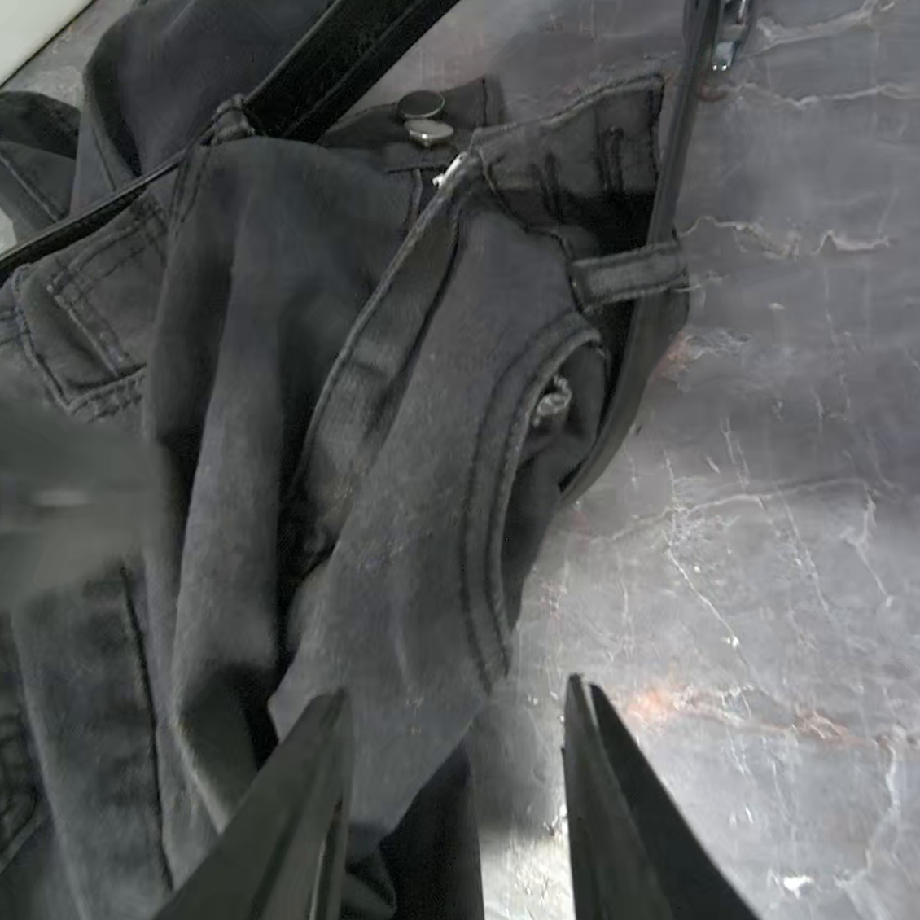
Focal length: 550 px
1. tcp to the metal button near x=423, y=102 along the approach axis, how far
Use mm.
About 179 mm, forward only.
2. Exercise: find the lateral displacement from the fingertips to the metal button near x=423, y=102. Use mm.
Should be 12 mm to the left.
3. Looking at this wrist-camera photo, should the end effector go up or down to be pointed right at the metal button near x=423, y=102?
Shift up.
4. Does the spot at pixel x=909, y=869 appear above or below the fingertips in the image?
The spot at pixel x=909, y=869 appears below the fingertips in the image.
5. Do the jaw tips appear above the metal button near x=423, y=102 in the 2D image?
No.
